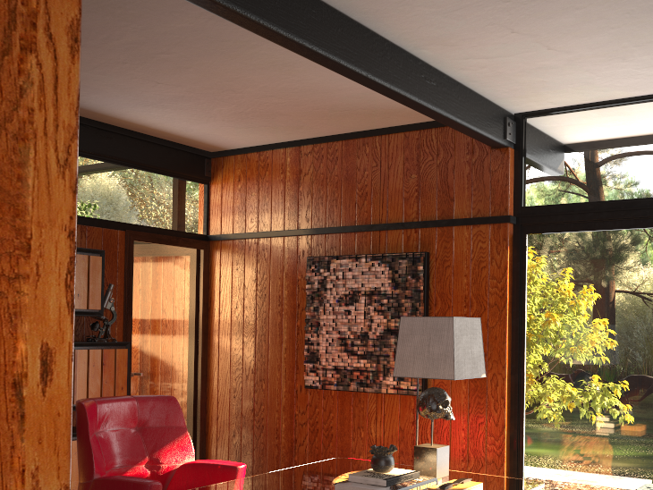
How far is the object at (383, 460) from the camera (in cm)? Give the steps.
Edge pixels: (382, 446), (382, 473)
Physical size ~ 11.4 cm
Size in pixels = 473 - 446 = 27 px
Focal length ~ 790 px
Distance from the camera = focal length * physical size / size in pixels = 790 * 11.4 / 27 = 333.6 cm
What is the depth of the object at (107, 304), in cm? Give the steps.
Edge pixels: (109, 283), (106, 341)
Physical size ~ 34.9 cm
Size in pixels = sqrt((109 - 106)**2 + (341 - 283)**2) = 58 px
Distance from the camera = focal length * physical size / size in pixels = 790 * 34.9 / 58 = 475.4 cm
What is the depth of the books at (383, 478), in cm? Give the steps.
Edge pixels: (348, 479), (418, 476)
Physical size ~ 29.7 cm
Size in pixels = sqrt((418 - 348)**2 + (479 - 476)**2) = 70 px
Distance from the camera = focal length * physical size / size in pixels = 790 * 29.7 / 70 = 335.2 cm
